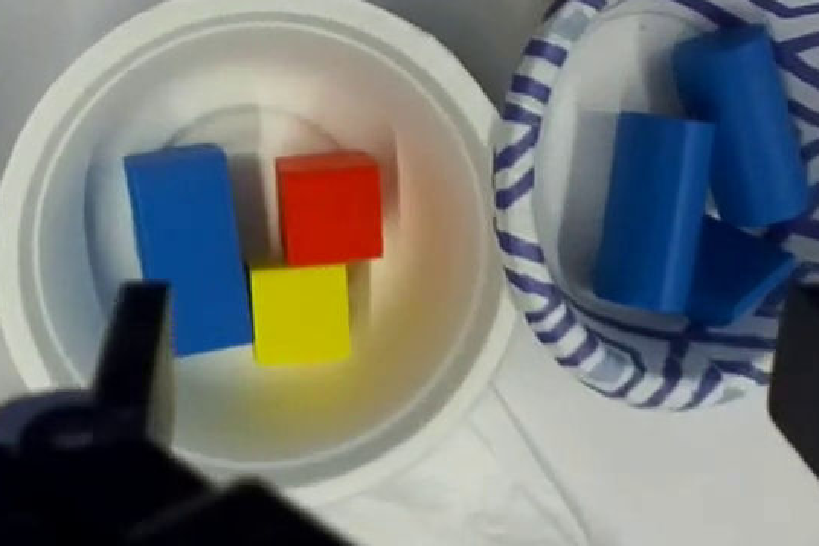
Q: For this image, determine the depth of the blue block at column 180, row 212. Roughly is fine.
A: The z-distance from the camera to the blue block at column 180, row 212 is 0.35 meters.
Q: Tell me the width of the blue block at column 180, row 212 in the real world. Roughly is fine.
A: The true width of the blue block at column 180, row 212 is 0.03 meters.
Q: How wide must the gripper open to fit around the yellow block at column 302, row 334? Roughly is fine.
A: The yellow block at column 302, row 334 is roughly 0.03 meters across.
Q: How long is the blue block at column 180, row 212? Roughly is fine.
A: At its longest, the blue block at column 180, row 212 measures roughly 0.07 meters.
